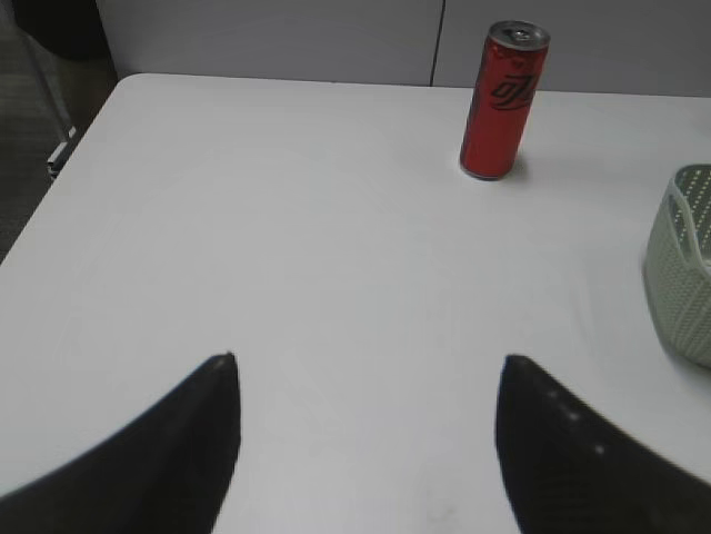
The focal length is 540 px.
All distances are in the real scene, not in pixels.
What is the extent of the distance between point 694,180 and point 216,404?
485 mm

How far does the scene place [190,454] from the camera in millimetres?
90

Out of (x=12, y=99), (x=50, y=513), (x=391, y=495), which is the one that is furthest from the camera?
(x=12, y=99)

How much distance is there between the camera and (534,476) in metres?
0.097

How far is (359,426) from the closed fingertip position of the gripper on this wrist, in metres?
0.250

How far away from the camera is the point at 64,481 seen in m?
0.072

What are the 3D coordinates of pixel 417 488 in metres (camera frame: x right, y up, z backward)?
(0.037, -0.144, -0.331)

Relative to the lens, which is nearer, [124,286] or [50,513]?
[50,513]

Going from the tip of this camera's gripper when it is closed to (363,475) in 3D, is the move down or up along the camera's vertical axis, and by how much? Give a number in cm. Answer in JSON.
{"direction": "down", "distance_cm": 10.7}

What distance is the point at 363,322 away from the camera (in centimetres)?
41.3

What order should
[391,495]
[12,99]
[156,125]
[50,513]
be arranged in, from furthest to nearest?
[12,99], [156,125], [391,495], [50,513]

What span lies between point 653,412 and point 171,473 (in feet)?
1.222

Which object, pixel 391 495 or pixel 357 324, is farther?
pixel 357 324

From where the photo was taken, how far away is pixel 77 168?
53.2cm

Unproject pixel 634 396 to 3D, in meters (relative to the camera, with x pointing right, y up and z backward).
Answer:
(0.190, -0.100, -0.375)

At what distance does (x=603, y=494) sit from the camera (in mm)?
72

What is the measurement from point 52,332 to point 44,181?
138.0 cm

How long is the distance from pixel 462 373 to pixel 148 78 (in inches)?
19.90

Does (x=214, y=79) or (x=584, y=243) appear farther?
(x=214, y=79)

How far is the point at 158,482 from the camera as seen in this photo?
7.7 centimetres

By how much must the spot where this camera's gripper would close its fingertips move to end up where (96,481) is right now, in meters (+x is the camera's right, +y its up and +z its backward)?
(-0.036, 0.002, 0.049)

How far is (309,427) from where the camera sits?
0.356m

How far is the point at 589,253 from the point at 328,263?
221 mm

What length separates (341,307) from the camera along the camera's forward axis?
42.2cm

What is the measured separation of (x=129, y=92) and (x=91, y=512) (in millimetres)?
643

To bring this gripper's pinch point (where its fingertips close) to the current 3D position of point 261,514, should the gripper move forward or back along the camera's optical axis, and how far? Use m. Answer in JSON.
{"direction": "forward", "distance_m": 0.200}

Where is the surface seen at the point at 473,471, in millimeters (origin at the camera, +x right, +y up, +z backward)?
(73, -137, -339)
